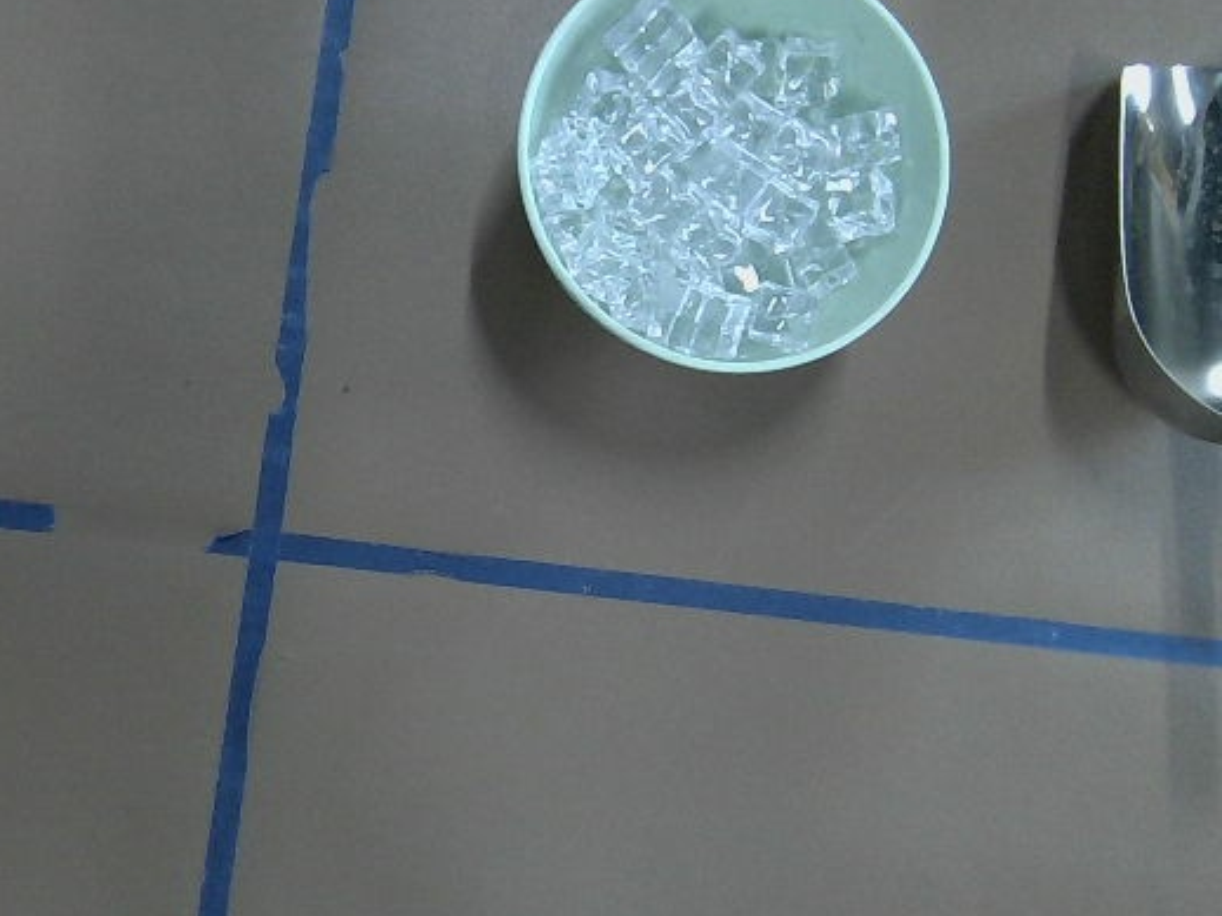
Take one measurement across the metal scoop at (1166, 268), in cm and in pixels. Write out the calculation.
Real size ≈ 13.0 cm
Opposite edges: (1166, 67), (1166, 420)
Size in pixels = 420 - 67 = 353 px
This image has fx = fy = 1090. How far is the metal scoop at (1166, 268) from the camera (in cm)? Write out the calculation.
Depth = focal length * real size / size in pixels = 1090 * 13.0 / 353 = 40.1 cm
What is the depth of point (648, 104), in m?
0.356
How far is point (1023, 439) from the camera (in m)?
0.394
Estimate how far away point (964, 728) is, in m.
0.387
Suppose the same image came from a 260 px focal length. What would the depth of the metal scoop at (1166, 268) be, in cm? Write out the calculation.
Depth = focal length * real size / size in pixels = 260 * 13.0 / 353 = 9.6 cm
